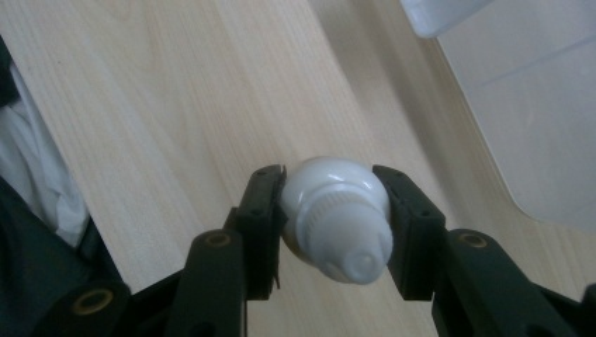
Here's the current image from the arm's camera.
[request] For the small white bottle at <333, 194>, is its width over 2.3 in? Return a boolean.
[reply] false
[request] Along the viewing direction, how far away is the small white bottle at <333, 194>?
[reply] approximately 7.8 cm
